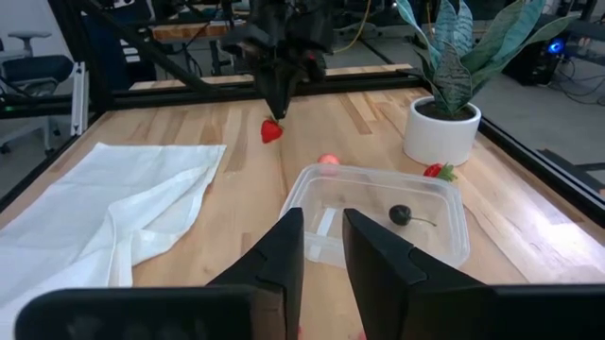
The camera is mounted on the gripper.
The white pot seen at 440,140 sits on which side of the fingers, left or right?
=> right
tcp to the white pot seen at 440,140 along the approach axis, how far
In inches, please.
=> 12.8 inches
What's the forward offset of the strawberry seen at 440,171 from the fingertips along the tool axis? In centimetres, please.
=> 28.0 centimetres
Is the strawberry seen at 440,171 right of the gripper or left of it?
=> right
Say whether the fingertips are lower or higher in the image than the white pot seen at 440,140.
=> lower
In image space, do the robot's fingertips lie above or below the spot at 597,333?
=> above
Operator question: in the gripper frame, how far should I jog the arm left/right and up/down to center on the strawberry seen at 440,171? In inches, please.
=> 6.7 inches to the right and 3.5 inches down
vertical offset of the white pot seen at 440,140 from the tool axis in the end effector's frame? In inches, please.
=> 2.3 inches down
